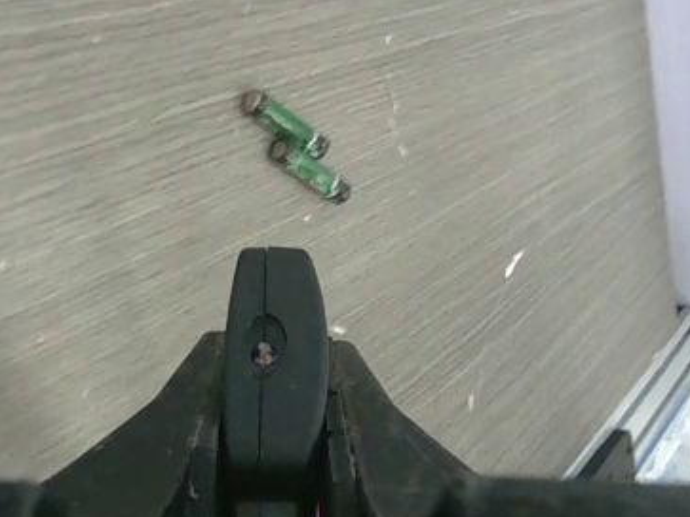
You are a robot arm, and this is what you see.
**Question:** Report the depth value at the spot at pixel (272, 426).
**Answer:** Around 10.1 centimeters.

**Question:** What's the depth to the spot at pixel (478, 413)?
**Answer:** The camera is 45.1 centimeters from the spot at pixel (478, 413).

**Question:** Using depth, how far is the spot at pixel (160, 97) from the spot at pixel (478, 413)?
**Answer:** I'd say 26.0 centimeters.

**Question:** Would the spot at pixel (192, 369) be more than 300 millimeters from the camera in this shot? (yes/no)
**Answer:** No.

